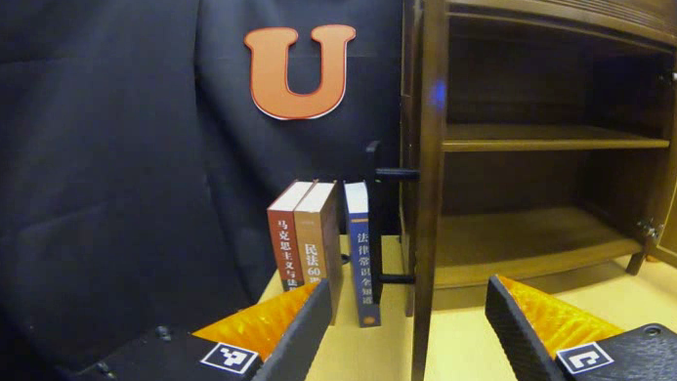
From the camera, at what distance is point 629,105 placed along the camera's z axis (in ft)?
1.441

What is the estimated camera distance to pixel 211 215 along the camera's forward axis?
82.4 cm

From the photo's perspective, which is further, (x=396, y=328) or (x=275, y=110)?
(x=275, y=110)

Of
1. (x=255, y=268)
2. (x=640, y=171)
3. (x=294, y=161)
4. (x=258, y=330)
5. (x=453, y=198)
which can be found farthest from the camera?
(x=255, y=268)

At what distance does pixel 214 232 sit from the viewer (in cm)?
83.6

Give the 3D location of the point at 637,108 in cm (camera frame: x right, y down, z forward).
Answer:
(63.9, -18.1, 41.4)

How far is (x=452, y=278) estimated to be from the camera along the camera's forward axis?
48.2 centimetres

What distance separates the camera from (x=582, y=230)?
0.561 metres

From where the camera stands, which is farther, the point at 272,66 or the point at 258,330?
the point at 272,66

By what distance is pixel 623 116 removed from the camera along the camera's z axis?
0.468 m

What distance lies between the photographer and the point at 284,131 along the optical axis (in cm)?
81.9

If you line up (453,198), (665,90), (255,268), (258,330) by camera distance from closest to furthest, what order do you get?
(258,330) < (665,90) < (453,198) < (255,268)

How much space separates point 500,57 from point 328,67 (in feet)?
1.445

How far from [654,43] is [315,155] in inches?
33.39

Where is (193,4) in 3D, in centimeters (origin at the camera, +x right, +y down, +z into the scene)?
(-43.4, -51.9, 62.6)

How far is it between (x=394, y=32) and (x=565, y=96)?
496 millimetres

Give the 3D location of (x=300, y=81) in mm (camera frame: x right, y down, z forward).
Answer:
(-112, -318, 772)

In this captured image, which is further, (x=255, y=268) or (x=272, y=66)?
(x=255, y=268)

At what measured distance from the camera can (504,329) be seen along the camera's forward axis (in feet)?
0.360

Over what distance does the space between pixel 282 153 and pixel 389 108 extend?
0.321 meters

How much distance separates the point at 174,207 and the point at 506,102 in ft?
2.840

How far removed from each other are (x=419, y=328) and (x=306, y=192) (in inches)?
13.77

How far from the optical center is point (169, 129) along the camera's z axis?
26.28 inches
